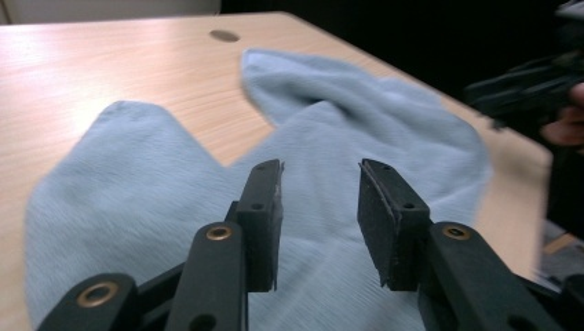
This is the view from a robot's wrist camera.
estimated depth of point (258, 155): 28.4 centimetres
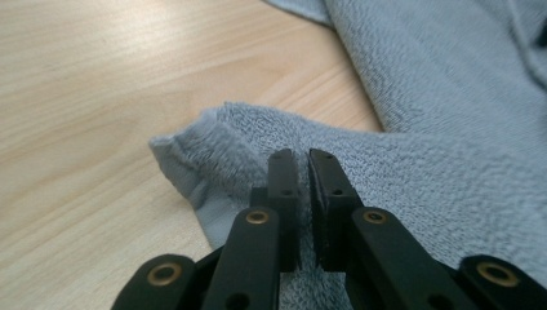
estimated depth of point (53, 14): 15.4 centimetres
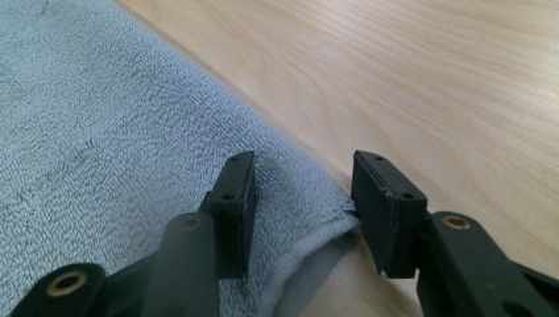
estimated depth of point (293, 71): 15.7 centimetres
